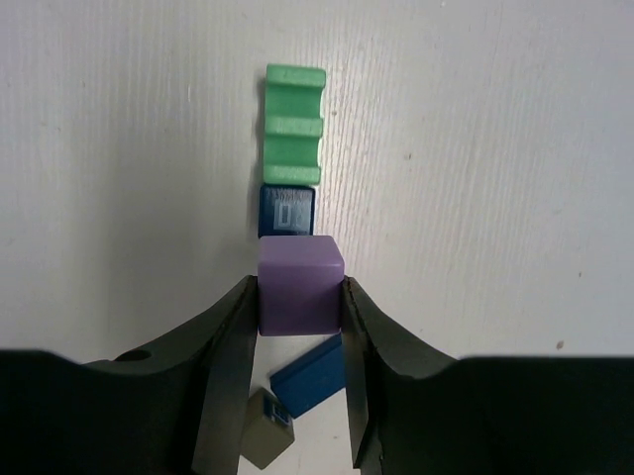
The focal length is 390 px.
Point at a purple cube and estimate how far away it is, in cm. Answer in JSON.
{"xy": [300, 267], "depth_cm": 13.3}
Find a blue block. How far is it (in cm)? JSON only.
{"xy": [313, 376], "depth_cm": 24.5}
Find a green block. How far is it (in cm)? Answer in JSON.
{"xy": [293, 123], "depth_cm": 20.0}
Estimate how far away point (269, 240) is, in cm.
15.5
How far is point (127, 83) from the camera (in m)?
0.208
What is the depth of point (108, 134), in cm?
21.2
